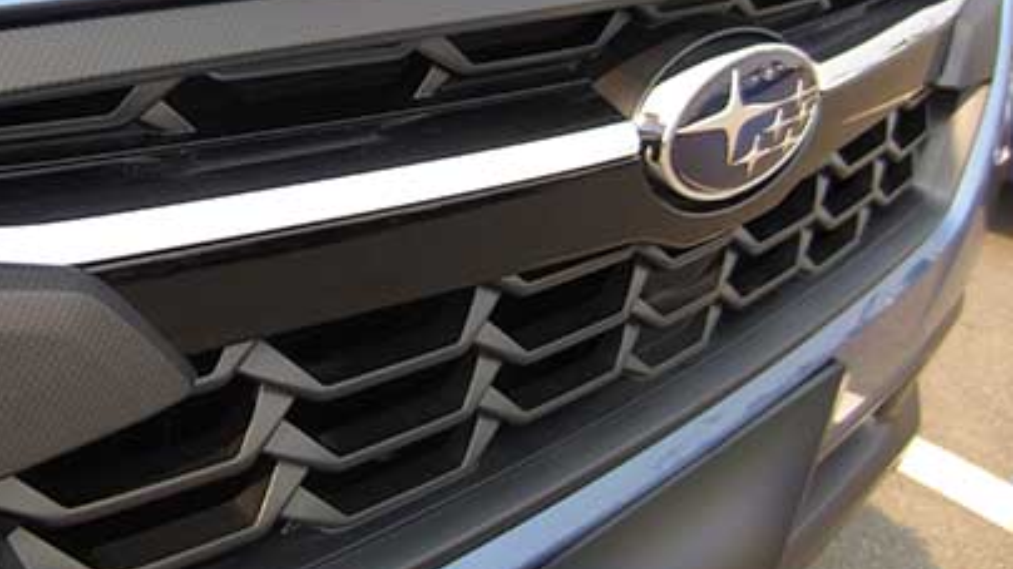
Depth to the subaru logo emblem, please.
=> About 34.2 inches
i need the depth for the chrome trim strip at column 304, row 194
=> About 29.2 inches
